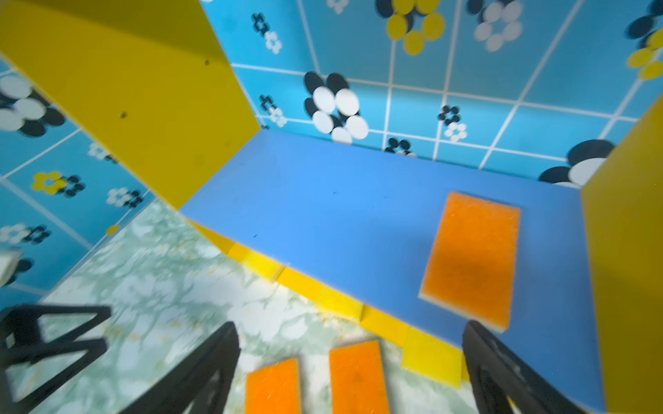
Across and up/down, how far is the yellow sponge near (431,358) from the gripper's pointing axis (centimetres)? To center the yellow sponge near (431,358) on the tool axis, the gripper moves 10.6 centimetres to the right and 19.6 centimetres down.
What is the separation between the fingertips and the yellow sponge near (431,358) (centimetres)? Estimated at 24.9 centimetres.
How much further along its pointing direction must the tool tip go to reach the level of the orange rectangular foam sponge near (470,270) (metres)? Approx. 0.103 metres.
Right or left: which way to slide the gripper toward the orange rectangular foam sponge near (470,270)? That's right.
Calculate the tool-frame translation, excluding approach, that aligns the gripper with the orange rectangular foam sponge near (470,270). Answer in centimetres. Go 11.6 centimetres to the right and 5.9 centimetres down.
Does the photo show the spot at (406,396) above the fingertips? No.
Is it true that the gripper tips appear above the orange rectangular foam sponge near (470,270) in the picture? No.
